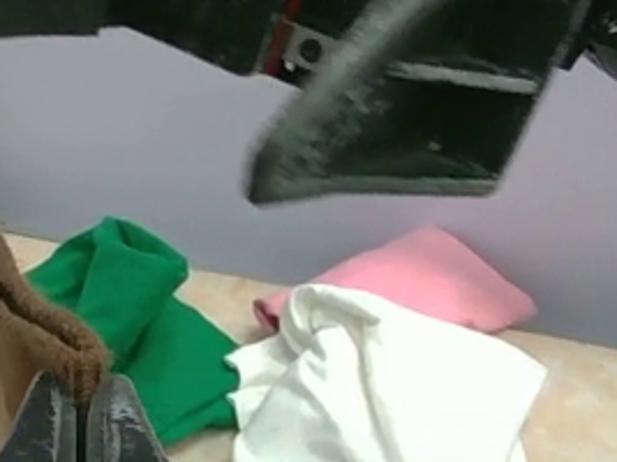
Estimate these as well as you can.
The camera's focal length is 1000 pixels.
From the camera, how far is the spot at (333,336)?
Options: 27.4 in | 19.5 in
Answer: 27.4 in
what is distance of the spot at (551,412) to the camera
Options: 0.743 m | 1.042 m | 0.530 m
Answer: 0.743 m
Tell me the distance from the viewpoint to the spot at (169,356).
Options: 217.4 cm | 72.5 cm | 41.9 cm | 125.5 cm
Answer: 72.5 cm
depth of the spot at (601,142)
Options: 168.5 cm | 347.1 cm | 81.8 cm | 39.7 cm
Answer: 81.8 cm
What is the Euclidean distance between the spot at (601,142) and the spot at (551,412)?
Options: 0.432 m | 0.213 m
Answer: 0.213 m
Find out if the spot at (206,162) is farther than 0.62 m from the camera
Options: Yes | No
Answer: Yes
